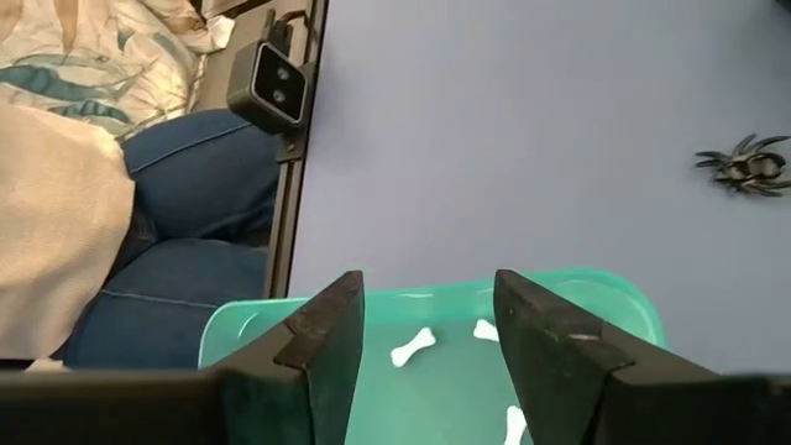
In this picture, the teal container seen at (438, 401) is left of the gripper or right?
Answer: right
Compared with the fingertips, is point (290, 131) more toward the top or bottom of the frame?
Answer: top
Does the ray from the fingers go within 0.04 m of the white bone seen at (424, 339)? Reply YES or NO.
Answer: NO
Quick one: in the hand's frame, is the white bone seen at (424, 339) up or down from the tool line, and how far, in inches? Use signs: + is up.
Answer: -2.9
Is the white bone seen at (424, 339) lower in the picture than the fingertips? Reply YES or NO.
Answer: YES
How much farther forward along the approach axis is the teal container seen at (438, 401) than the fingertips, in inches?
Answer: 2.3
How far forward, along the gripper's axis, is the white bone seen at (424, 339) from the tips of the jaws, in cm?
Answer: 7.9
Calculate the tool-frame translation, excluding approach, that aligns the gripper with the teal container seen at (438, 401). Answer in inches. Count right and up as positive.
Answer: [0.4, -3.8]
